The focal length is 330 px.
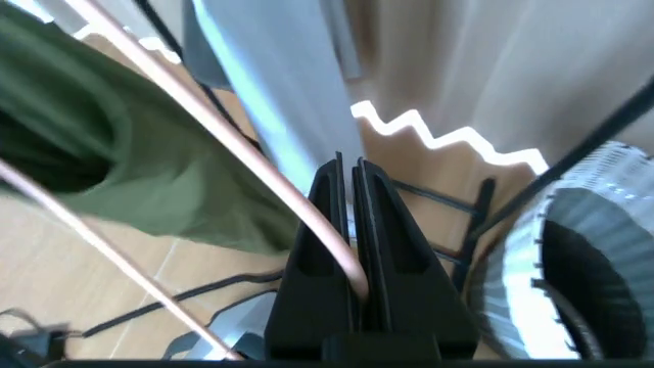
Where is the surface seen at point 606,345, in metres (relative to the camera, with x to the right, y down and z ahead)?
(0.643, 0.365, 0.749)

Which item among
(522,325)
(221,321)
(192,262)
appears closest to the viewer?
(522,325)

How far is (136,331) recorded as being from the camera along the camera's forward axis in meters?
1.088

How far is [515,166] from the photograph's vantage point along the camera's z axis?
103.3 cm

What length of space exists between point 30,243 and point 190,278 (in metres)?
0.689

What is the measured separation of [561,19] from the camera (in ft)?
1.920

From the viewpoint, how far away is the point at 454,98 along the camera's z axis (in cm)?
91.0

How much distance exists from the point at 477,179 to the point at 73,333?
4.720ft

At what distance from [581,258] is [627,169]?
0.915 ft

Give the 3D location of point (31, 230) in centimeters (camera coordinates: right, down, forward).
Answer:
(-112.9, 17.7, 127.2)

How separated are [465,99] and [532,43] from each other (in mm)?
254

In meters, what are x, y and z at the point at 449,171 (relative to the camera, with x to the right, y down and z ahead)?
(0.402, -0.043, 1.067)

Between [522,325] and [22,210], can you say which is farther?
[22,210]

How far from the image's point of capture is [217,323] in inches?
31.49

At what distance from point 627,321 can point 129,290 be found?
1.389 m

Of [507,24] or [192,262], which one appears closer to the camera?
[507,24]

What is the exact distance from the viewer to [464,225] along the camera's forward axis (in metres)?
1.016

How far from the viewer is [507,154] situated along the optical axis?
1.038m

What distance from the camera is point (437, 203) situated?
41.18 inches

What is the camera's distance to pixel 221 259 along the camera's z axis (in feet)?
3.658

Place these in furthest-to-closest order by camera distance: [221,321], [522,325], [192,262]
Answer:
[192,262]
[221,321]
[522,325]

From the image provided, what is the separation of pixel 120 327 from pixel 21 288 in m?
0.442
